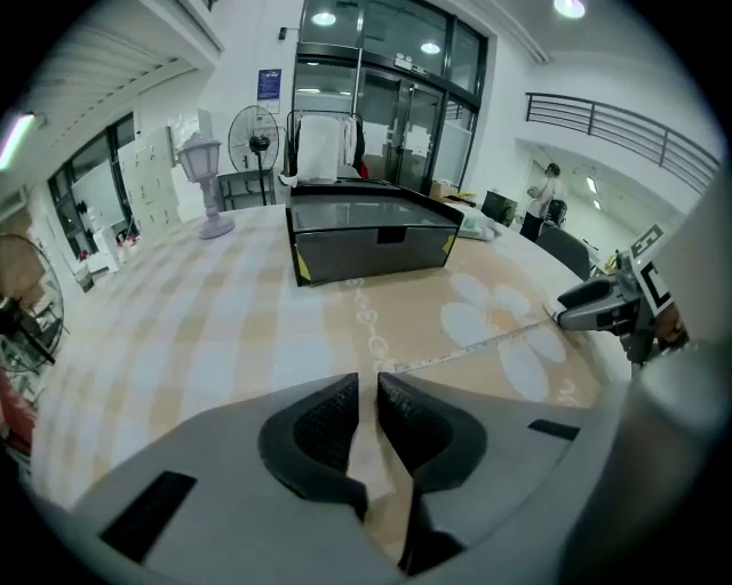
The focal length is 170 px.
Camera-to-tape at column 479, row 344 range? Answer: approximately 14.4 cm
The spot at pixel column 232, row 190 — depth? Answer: approximately 190.6 cm
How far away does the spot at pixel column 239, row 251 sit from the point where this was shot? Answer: approximately 21.9 cm
